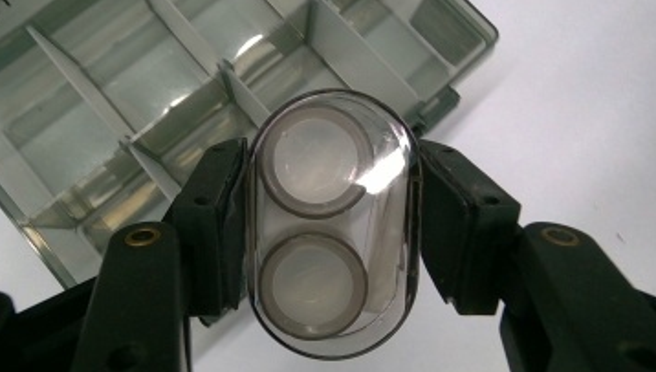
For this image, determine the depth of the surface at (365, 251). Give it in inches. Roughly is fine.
3 in.
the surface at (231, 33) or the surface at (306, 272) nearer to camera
The surface at (306, 272).
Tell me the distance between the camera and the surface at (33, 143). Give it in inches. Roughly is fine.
7 in.
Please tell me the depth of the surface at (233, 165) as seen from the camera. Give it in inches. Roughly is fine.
3 in.
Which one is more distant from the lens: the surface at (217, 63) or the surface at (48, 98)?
The surface at (48, 98).
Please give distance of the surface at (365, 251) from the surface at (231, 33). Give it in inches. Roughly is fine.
6 in.
